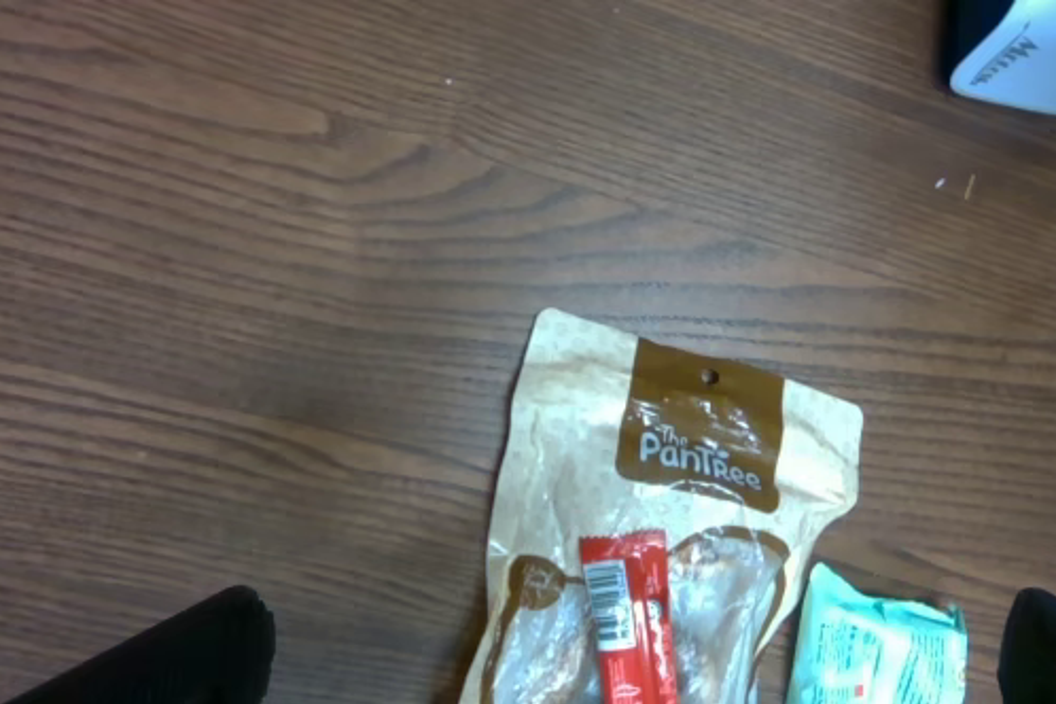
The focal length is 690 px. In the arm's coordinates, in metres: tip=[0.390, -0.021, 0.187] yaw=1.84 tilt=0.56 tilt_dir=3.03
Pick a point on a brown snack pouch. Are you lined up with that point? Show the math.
Brown snack pouch: at (671, 442)
Where the gripper would land: (521, 497)
Gap right in the image ≈ 0.058 m
Gap up in the image ≈ 0.022 m
Image right, in the arm's axes = (cos(yaw), sin(yaw)) = (cos(1.84), sin(1.84)) = (-0.266, 0.964)
Image up, in the arm's axes = (-sin(yaw), cos(yaw)) = (-0.964, -0.266)
Move = gap right × image right + gap up × image up = 0.058 × (-0.266, 0.964) + 0.022 × (-0.964, -0.266) = (-0.037, 0.050) m
New position = tip + move = (0.390, -0.021) + (-0.037, 0.050) = (0.353, 0.029) m
Length of the move = √((-0.037)² + 0.050²) = 0.062 m
Lined up (within 0.02 m)? 0.062 ≥ 0.02, so no
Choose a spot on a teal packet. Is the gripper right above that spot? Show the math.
Teal packet: at (876, 677)
Where the gripper would land: (521, 497)
Gap right in the image ≈ 0.149 m
Gap up in the image ≈ -0.076 m
Image right, in the arm's axes = (cos(yaw), sin(yaw)) = (cos(1.84), sin(1.84)) = (-0.266, 0.964)
Image up, in the arm's axes = (-sin(yaw), cos(yaw)) = (-0.964, -0.266)
Move = gap right × image right + gap up × image up = 0.149 × (-0.266, 0.964) + (-0.076) × (-0.964, -0.266) = (0.034, 0.164) m
New position = tip + move = (0.390, -0.021) + (0.034, 0.164) = (0.424, 0.143) m
Length of the move = √(0.034² + 0.164²) = 0.167 m
Lined up (within 0.02 m)? 0.167 ≥ 0.02, so no
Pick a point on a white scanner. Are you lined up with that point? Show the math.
White scanner: at (1046, 56)
Where the gripper would land: (521, 497)
Gap right in the image ≈ 0.225 m
Gap up in the image ≈ 0.193 m
Image right, in the arm's axes = (cos(yaw), sin(yaw)) = (cos(1.84), sin(1.84)) = (-0.266, 0.964)
Image up, in the arm's axes = (-sin(yaw), cos(yaw)) = (-0.964, -0.266)
Move = gap right × image right + gap up × image up = 0.225 × (-0.266, 0.964) + 0.193 × (-0.964, -0.266) = (-0.246, 0.166) m
New position = tip + move = (0.390, -0.021) + (-0.246, 0.166) = (0.144, 0.145) m
Length of the move = √((-0.246)² + 0.166²) = 0.297 m
Lined up (within 0.02 m)? 0.297 ≥ 0.02, so no
